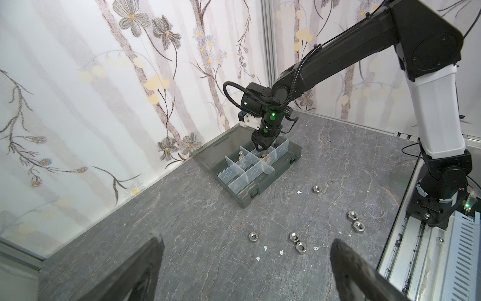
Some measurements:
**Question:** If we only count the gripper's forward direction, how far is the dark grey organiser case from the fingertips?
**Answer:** 14.3 in

